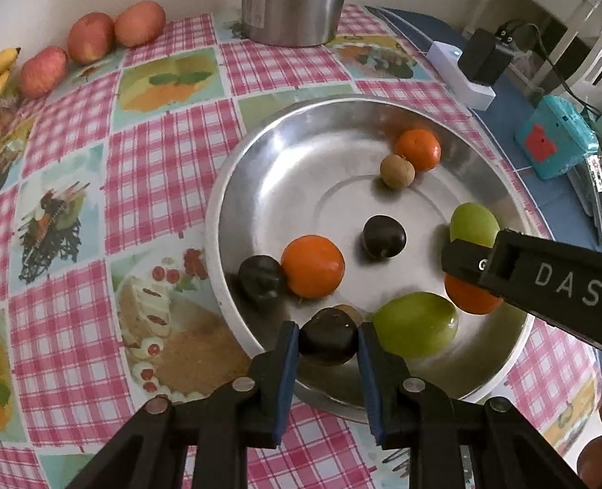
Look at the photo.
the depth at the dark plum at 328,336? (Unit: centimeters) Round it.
The camera sees the dark plum at 328,336 at a depth of 11 cm.
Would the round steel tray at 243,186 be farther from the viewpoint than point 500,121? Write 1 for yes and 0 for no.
0
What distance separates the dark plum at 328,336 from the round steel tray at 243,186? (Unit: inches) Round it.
The dark plum at 328,336 and the round steel tray at 243,186 are 4 in apart.
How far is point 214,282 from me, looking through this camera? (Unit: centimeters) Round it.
From the viewpoint of this photo, point 214,282 is 14 cm away.
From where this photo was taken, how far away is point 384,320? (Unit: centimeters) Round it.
From the lens, point 384,320 is about 15 cm away.
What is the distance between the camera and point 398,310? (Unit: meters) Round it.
In camera coordinates, point 398,310 has a depth of 0.15 m.
